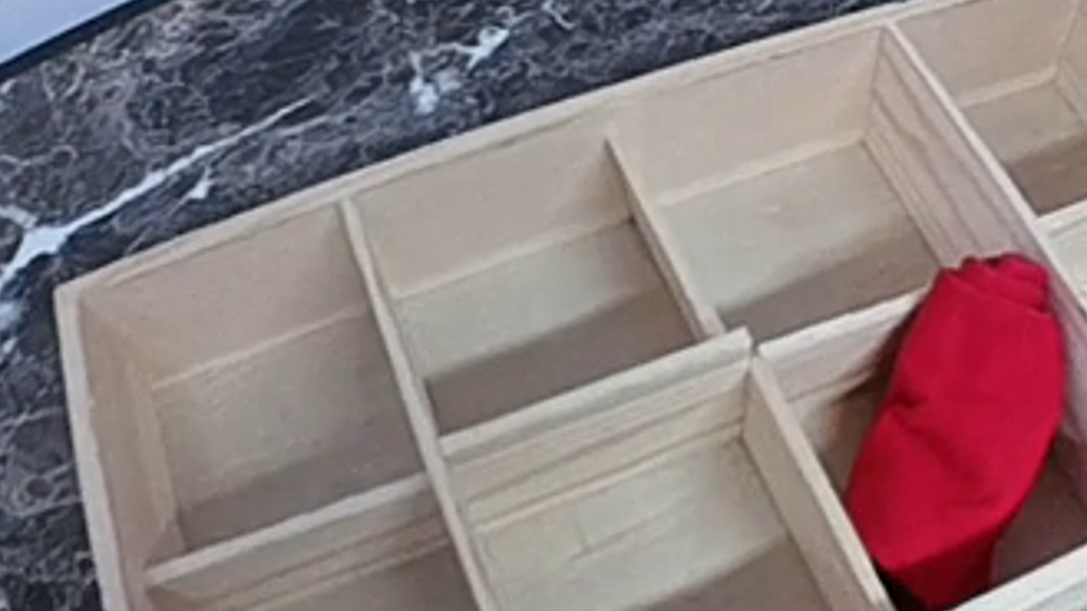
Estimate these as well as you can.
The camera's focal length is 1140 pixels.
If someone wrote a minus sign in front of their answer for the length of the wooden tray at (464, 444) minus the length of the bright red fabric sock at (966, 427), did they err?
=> Yes
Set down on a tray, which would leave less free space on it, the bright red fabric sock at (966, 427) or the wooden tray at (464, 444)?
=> The wooden tray
